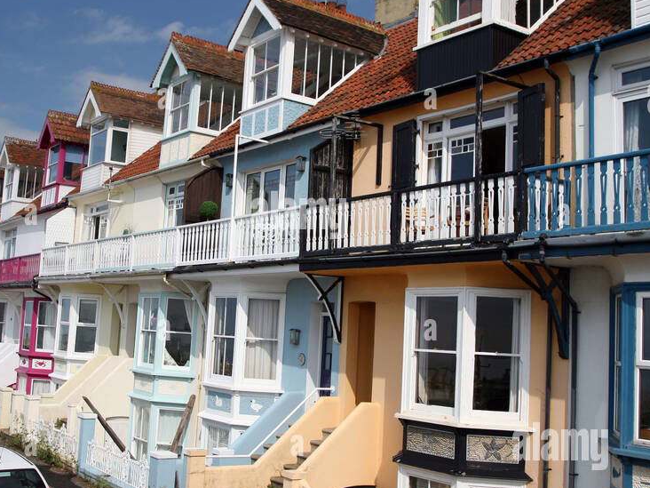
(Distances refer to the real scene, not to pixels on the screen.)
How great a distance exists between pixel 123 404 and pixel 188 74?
973 centimetres

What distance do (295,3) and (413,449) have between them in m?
11.5

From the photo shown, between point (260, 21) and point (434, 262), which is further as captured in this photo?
point (260, 21)

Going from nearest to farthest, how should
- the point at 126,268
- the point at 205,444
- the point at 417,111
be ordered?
the point at 417,111, the point at 205,444, the point at 126,268

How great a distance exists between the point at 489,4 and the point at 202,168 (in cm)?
1008

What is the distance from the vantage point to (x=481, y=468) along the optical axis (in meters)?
9.87

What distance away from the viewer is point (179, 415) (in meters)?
17.6

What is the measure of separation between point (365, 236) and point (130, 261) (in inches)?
378

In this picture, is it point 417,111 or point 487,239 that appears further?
point 417,111

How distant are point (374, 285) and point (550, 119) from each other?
14.4 feet

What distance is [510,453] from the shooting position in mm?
9886

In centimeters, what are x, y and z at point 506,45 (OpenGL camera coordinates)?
(303, 332, -1156)

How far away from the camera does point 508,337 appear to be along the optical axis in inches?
411

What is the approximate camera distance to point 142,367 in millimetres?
18576

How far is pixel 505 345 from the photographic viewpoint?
10403mm

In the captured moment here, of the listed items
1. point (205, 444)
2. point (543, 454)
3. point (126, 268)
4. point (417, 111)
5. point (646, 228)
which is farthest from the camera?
point (126, 268)

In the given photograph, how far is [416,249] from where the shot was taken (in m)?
10.7

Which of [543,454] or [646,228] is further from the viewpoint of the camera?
[543,454]

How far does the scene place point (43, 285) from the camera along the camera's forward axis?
25054mm

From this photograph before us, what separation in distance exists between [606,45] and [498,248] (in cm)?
323

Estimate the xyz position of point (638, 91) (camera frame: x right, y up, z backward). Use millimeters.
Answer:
(4317, 2101, -9559)

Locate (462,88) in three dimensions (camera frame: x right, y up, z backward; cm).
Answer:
(231, 262, -1160)

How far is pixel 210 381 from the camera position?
15.9m
